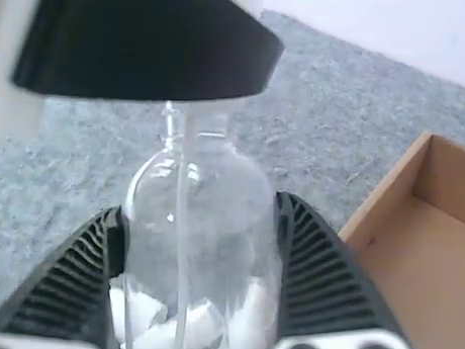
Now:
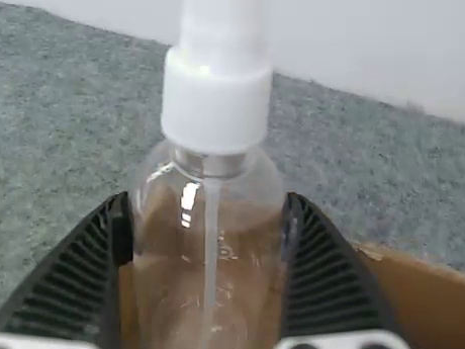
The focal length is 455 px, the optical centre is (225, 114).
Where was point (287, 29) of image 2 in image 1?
out of view
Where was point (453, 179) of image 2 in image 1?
out of view
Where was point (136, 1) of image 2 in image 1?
[374, 21]
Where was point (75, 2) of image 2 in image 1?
[323, 17]
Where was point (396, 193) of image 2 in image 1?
out of view
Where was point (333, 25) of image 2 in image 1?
out of view
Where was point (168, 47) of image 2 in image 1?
[391, 60]
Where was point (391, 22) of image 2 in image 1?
out of view
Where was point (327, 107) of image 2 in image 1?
out of view
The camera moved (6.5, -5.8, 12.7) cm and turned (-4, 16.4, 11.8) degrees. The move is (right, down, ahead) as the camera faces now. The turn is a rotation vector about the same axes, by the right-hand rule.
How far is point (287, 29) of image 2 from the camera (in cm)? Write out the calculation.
Same point in image 1: out of view, so can't triangulate
Depth by eye ~ 36.0 cm
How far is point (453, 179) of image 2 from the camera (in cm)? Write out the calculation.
Same point in image 1: out of view, so can't triangulate
Depth by eye ~ 30.0 cm
